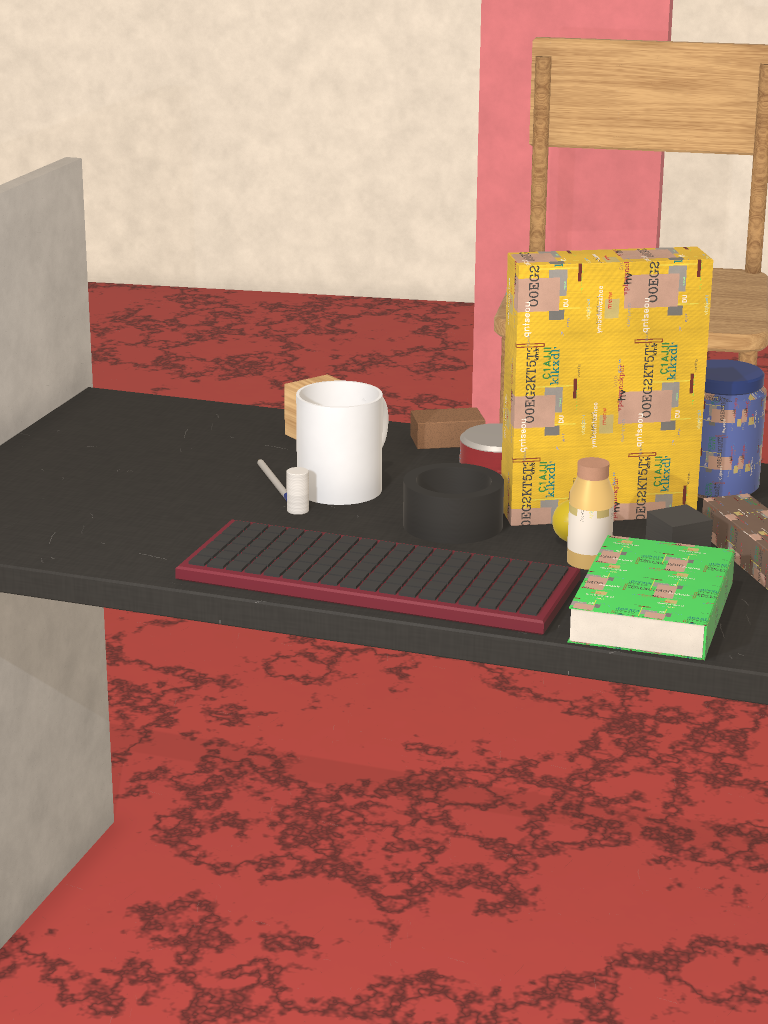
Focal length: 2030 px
How far off is the book at (652, 597) from whoever took this picture? Reply in plain English. -> Looks like 1.80 m.
How far back from the lens is the pen at (273, 478)? Reply in plain English. -> 2.15 m.
Quick one: how much further out is the point at (361, 357) than the bottle at (589, 512)? Reply in plain English. -> It's 2.70 m deeper.
how far away is the jar at (731, 429) from the camera in this shot
Reply in plain English. -> Roughly 2.08 m from the viewpoint.
Depth comparison between the point at (22, 106) and the point at (671, 486): which is farther? Reply in plain English. -> The point at (22, 106), by depth.
Check which of the point at (549, 384) and the point at (389, 137) is farther from the camera. Reply in plain English. -> The point at (389, 137), by depth.
Depth estimate for the point at (124, 377), please. Reply in plain English. -> Somewhere near 4.48 m.
Find the distance between the point at (559, 271) and the camera. Reply in plain English. -> Roughly 1.95 m from the viewpoint.
